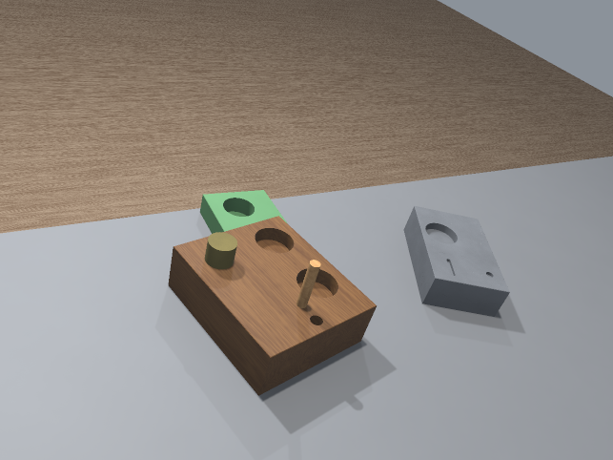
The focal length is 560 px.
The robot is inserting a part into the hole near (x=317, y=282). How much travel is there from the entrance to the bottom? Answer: 0.018 m
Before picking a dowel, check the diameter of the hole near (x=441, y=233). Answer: 0.044 m
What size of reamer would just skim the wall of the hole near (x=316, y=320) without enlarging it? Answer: 0.013 m
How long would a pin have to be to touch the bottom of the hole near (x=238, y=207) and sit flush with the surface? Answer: 0.021 m
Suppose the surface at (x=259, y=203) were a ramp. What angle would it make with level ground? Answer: 1 deg
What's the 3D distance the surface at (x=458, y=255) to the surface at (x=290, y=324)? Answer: 0.279 m
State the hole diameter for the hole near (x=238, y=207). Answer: 0.040 m
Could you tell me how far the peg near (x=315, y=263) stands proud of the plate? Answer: 0.053 m
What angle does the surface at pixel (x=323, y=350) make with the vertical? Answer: 0 deg
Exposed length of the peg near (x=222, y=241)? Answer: 0.024 m
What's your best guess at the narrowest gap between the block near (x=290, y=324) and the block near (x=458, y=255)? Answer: 0.115 m
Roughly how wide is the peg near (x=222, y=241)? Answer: 0.029 m
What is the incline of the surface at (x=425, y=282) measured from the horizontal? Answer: 90 deg
